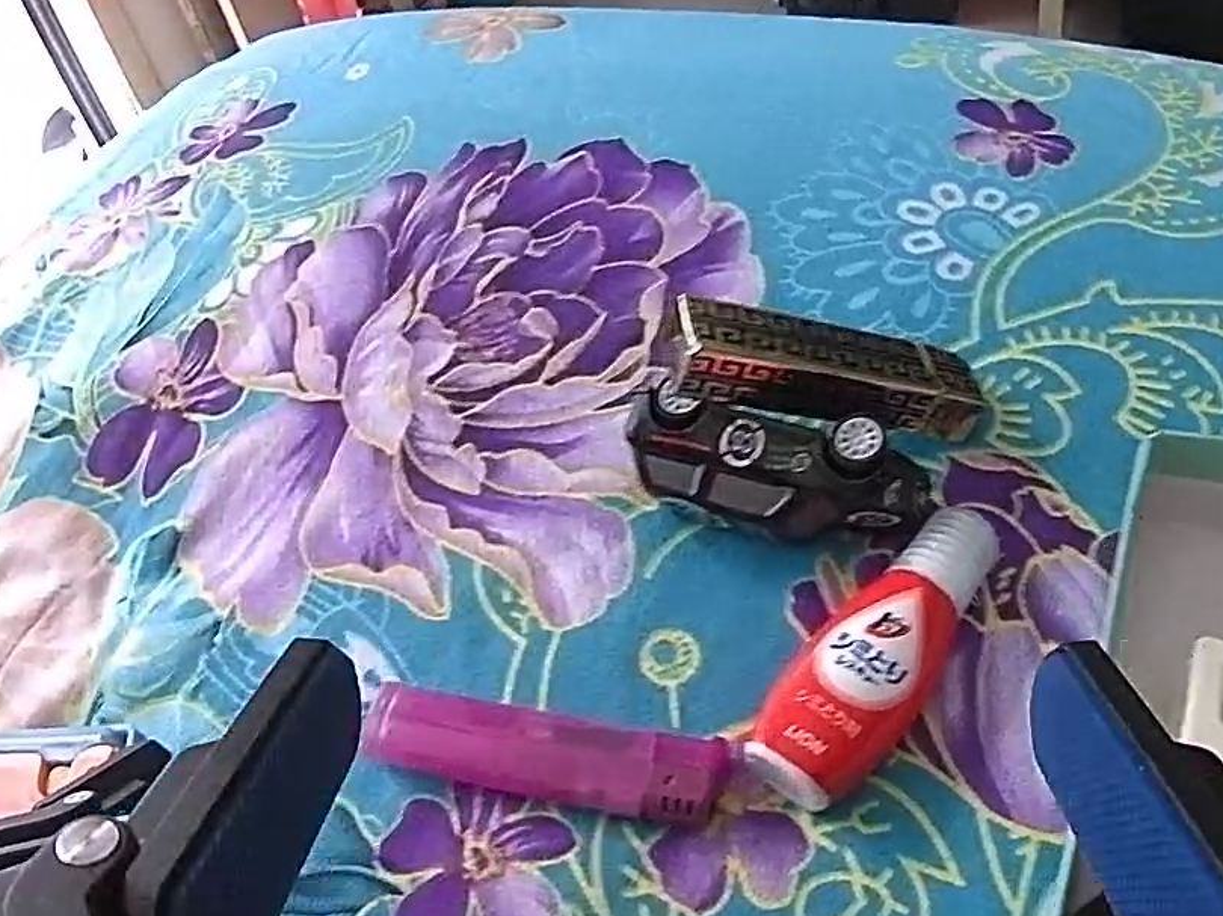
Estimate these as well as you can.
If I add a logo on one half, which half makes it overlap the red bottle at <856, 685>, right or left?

Right.

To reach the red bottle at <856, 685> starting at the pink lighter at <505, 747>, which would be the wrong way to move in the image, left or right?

Left.

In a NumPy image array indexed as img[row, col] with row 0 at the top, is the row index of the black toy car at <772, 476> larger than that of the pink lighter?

No.

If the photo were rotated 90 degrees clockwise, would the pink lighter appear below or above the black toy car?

Above.

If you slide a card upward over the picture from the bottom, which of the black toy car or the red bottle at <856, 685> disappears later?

The black toy car.

